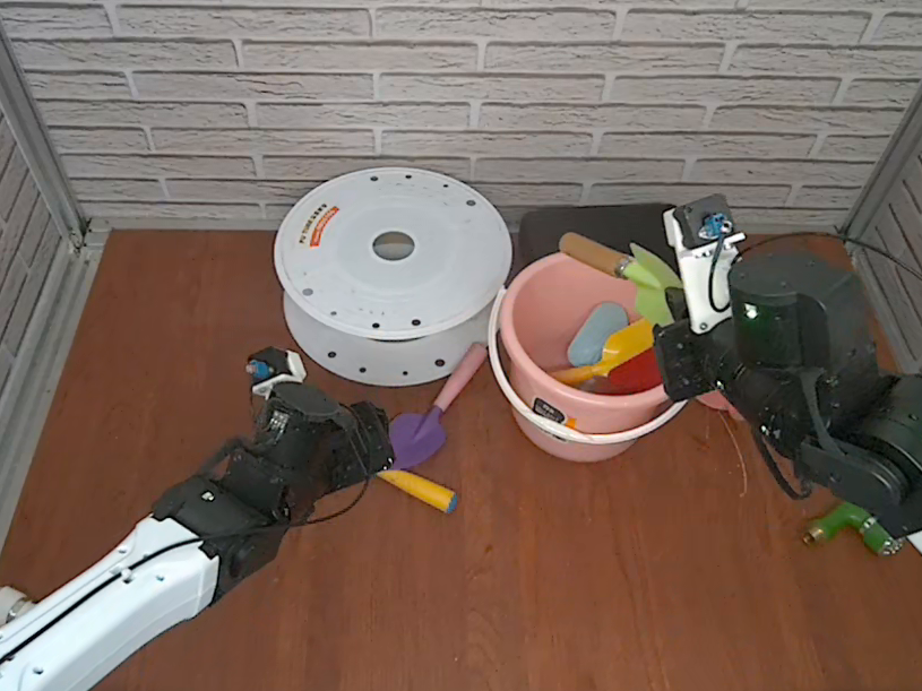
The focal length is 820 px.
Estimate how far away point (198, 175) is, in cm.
119.3
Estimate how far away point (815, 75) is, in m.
1.063
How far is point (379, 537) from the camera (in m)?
0.925
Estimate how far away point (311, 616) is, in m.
0.872
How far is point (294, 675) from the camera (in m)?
0.832
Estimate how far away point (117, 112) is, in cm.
111.4
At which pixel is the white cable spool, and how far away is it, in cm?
(386, 278), 104.6 cm
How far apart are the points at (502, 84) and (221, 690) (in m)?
0.786
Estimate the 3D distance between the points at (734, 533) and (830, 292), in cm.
56.7
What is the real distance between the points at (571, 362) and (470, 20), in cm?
43.7
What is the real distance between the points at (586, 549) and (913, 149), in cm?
70.6
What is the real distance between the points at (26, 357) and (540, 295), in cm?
71.7
